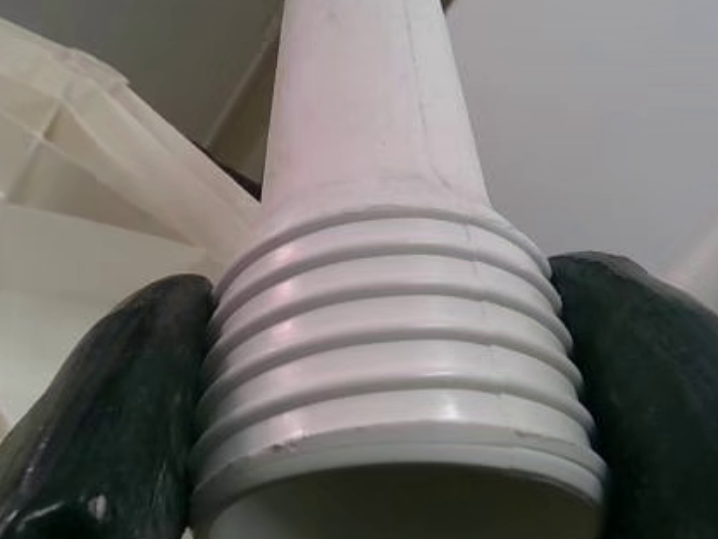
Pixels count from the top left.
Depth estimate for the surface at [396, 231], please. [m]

0.075 m

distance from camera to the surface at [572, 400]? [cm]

7.0 cm

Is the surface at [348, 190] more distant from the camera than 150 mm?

no

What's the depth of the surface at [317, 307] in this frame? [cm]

7.2 cm

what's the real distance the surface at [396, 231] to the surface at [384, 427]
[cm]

2.2 cm

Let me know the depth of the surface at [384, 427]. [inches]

2.4 in

